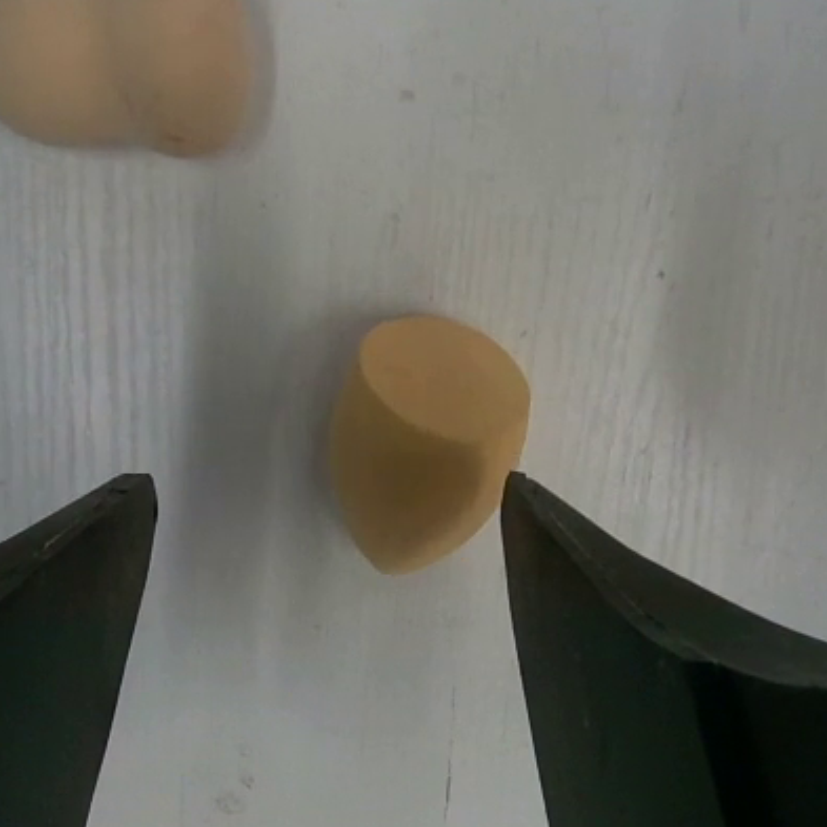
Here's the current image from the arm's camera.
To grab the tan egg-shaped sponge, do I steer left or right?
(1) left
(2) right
2
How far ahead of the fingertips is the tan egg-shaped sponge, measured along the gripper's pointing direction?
10 millimeters
